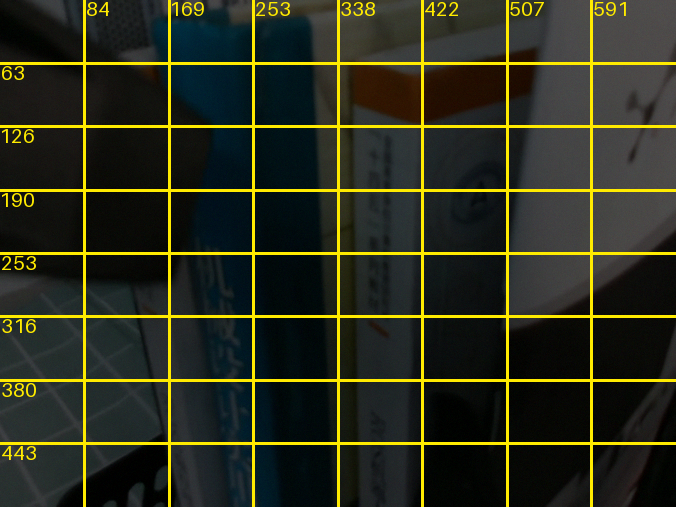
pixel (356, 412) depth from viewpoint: 12.2 cm
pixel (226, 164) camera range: 9.0 cm
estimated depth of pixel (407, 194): 9.0 cm
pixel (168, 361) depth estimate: 12.2 cm
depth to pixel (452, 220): 9.6 cm
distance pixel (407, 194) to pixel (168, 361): 5.9 cm
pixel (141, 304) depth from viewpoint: 12.2 cm
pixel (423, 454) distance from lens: 11.6 cm
